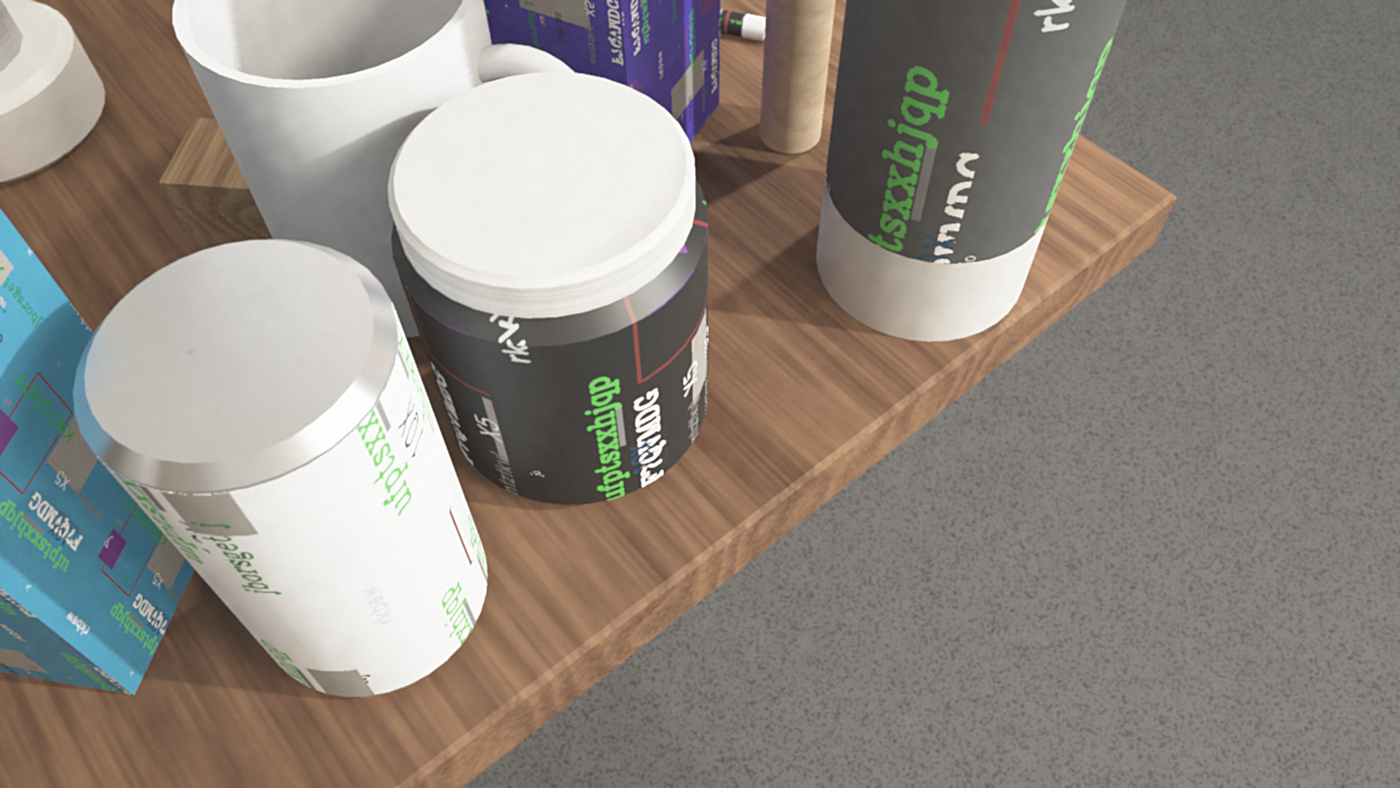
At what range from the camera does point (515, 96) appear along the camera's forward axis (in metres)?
0.292

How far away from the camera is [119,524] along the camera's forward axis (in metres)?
0.288

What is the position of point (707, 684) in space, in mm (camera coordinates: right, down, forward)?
(7, 252, 937)

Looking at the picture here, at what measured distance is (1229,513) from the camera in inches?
40.58

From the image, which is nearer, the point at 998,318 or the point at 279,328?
the point at 279,328

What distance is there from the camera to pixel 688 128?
1.400 ft

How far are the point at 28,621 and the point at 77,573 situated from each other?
1.5 centimetres

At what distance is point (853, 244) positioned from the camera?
35.8 centimetres

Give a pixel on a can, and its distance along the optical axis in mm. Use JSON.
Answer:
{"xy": [290, 458], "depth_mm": 210}

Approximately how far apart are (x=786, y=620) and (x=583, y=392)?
2.370 ft

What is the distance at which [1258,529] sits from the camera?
102.1cm

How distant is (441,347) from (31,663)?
144 mm

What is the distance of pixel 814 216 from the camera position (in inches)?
16.21

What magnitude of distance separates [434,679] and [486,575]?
0.033 m

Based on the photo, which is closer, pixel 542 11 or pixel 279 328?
pixel 279 328

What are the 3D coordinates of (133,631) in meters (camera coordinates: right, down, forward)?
(-0.157, 0.066, 0.301)

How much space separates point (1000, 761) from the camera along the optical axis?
89.8 centimetres

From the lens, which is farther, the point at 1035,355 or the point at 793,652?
the point at 1035,355
